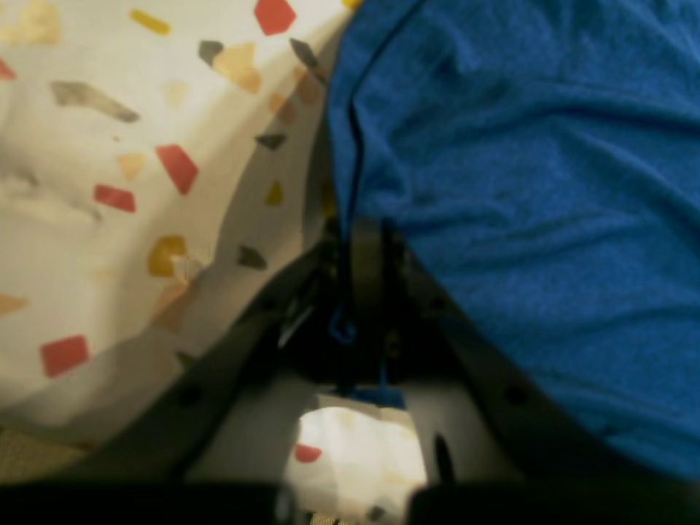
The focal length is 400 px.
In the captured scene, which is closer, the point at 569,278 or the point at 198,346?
the point at 198,346

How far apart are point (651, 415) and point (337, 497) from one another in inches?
5.10

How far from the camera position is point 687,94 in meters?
0.189

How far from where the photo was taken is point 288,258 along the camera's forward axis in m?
0.127

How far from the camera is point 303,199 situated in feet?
0.425

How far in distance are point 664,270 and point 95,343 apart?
0.704 ft

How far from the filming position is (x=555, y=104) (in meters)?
0.158

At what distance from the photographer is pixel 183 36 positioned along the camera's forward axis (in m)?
0.118

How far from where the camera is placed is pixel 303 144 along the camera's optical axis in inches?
5.14

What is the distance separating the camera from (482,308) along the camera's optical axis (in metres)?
0.136

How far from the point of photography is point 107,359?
0.096 meters

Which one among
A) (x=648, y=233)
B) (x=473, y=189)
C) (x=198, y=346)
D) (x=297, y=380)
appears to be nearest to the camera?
(x=297, y=380)

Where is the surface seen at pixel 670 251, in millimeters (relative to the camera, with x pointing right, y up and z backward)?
(144, 5, -174)

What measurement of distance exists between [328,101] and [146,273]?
7.8 centimetres

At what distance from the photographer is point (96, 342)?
0.317 feet

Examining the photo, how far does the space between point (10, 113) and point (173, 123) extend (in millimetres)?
38

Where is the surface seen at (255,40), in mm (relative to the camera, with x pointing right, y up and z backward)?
(-30, 70, -126)

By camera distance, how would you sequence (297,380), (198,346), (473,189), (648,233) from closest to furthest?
1. (297,380)
2. (198,346)
3. (473,189)
4. (648,233)

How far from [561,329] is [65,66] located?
0.177m

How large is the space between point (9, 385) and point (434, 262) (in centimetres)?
11.6

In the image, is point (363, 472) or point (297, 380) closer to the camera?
point (297, 380)

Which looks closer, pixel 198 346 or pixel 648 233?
pixel 198 346

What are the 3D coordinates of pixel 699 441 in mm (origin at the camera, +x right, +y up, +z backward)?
(147, -75, -160)
